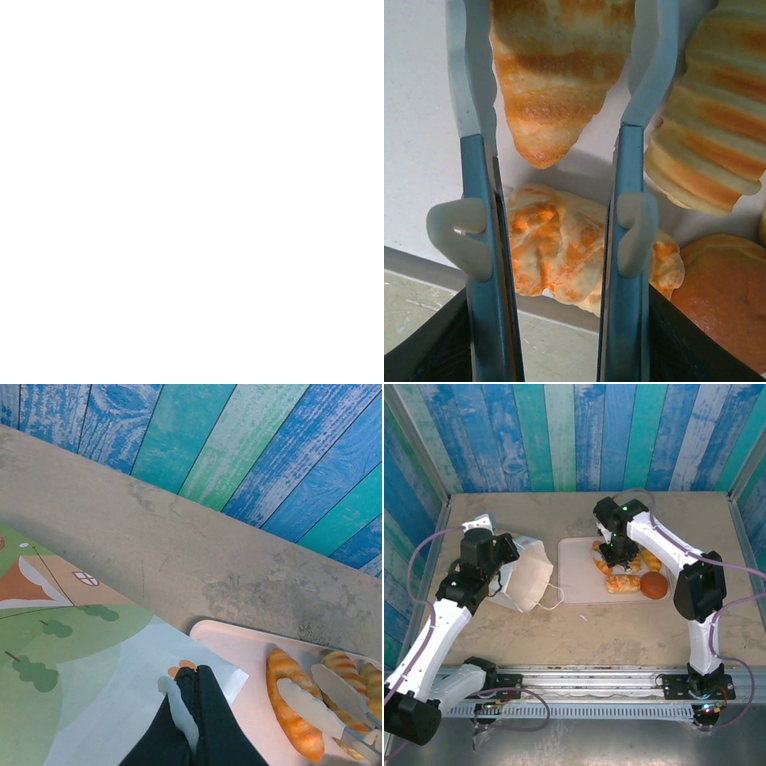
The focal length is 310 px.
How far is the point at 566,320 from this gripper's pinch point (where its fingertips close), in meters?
0.139

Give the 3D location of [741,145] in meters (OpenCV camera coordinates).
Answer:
(0.075, -0.021, 0.145)

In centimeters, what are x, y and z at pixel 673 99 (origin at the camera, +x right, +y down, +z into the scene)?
(5.0, -4.6, 16.2)

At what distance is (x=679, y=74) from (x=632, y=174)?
0.120 meters

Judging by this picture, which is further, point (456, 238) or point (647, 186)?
point (647, 186)

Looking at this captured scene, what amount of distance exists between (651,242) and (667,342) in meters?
0.020

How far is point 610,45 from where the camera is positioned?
126 mm

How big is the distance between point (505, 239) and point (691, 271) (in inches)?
5.66

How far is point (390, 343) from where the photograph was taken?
232 mm

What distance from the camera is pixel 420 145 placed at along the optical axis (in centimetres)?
17.6

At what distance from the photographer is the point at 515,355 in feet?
0.235

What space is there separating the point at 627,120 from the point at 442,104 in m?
0.128

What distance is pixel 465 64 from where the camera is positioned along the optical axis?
0.271 ft

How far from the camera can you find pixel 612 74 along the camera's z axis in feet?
0.434

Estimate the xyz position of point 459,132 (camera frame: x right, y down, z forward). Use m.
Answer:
(-0.031, -0.016, 0.083)

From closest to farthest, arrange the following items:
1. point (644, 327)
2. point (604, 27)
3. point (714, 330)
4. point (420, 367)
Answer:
point (420, 367), point (644, 327), point (604, 27), point (714, 330)

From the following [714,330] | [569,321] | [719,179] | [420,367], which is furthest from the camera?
[569,321]

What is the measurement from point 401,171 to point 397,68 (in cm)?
5.9

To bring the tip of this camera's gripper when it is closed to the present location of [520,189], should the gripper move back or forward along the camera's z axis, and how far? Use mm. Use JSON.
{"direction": "forward", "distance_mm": 77}

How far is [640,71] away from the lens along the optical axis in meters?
0.087

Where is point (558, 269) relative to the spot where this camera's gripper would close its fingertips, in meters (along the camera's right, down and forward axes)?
(-0.004, 0.008, 0.064)

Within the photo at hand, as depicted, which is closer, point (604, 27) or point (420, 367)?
point (420, 367)

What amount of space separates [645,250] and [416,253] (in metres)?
0.183

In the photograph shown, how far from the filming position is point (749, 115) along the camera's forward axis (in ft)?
0.465

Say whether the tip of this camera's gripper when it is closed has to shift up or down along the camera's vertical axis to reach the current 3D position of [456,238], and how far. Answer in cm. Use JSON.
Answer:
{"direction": "up", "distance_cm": 2.1}

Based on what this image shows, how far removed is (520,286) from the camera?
16.4 centimetres

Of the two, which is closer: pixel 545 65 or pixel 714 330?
pixel 545 65
